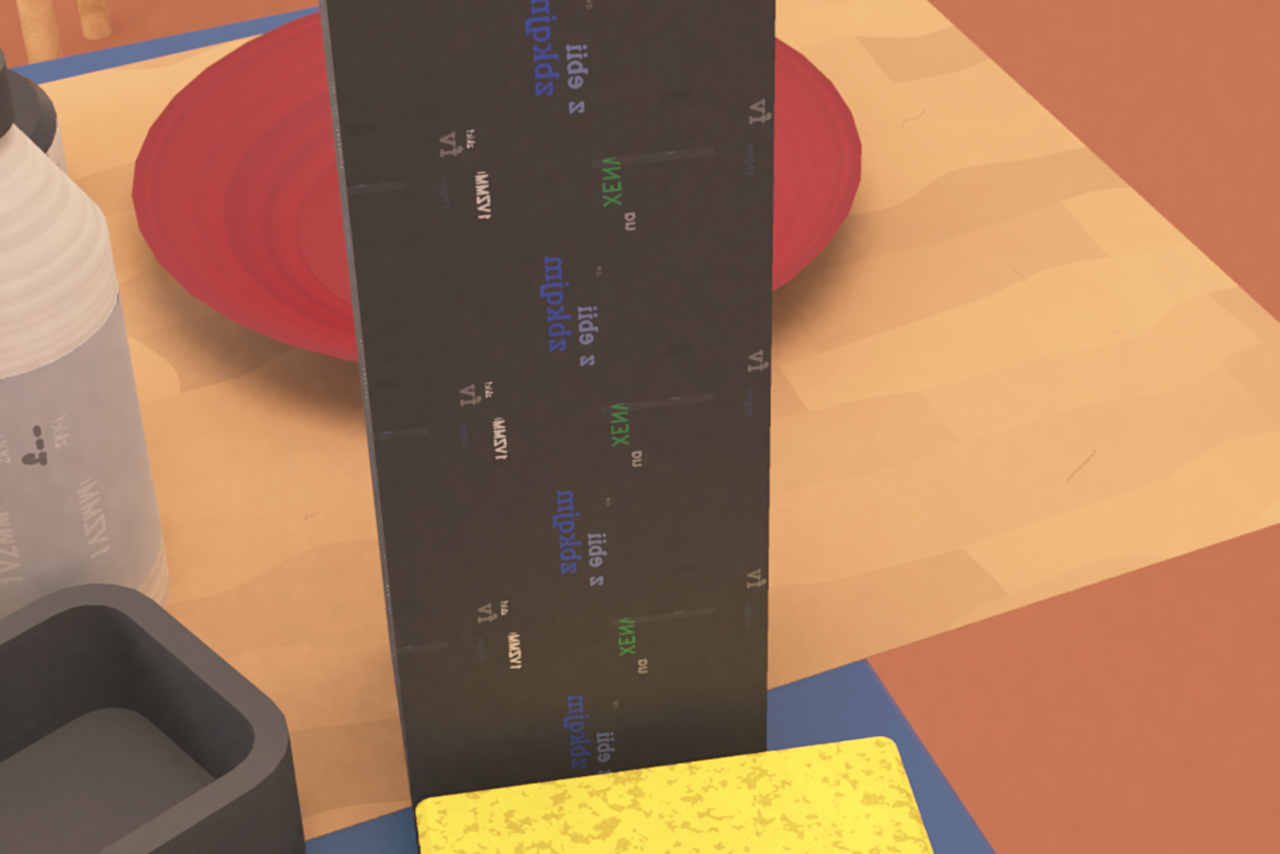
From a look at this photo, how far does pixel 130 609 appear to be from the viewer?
56.1 centimetres

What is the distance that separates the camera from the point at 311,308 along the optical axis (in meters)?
0.691

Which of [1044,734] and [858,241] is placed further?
[1044,734]

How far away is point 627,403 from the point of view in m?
0.482

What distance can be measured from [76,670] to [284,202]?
0.204 m

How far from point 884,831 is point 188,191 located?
310 mm

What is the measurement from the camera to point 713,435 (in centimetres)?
49.0

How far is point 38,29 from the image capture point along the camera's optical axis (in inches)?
83.96

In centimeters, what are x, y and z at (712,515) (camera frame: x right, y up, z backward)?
(1.4, -1.7, -50.2)

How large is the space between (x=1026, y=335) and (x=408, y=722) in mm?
239

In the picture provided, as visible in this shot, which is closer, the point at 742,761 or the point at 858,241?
the point at 742,761

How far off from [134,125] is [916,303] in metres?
0.248

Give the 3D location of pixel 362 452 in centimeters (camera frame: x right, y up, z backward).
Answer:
(-7.0, -0.6, -65.7)

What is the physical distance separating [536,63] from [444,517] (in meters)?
0.098

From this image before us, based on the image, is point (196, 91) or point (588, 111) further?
point (196, 91)

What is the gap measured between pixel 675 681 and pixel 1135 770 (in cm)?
128.3

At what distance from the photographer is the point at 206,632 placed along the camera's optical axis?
1.987 feet

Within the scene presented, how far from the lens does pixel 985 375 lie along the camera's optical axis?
0.677 meters

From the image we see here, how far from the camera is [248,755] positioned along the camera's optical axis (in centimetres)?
52.6

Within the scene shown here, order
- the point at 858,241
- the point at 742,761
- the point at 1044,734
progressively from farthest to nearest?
the point at 1044,734, the point at 858,241, the point at 742,761

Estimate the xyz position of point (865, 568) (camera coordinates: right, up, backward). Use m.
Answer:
(0.054, -0.034, -0.618)

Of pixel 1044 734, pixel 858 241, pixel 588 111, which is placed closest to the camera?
pixel 588 111

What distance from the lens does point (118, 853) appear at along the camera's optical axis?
0.506 metres
